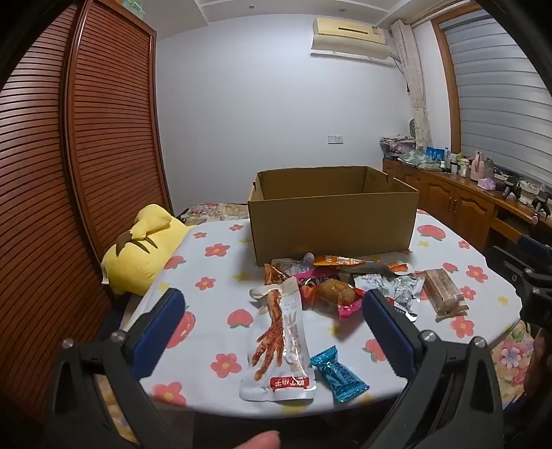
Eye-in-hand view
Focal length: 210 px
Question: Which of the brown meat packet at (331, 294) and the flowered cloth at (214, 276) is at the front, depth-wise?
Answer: The brown meat packet.

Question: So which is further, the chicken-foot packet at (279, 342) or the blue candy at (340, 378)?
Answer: The chicken-foot packet.

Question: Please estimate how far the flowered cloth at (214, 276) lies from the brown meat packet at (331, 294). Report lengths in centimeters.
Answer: 20.7cm.

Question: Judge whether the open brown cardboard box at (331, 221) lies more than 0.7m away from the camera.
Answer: No.

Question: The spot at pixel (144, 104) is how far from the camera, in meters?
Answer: 0.920m.

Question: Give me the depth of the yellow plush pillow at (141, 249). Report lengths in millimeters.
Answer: 573mm.

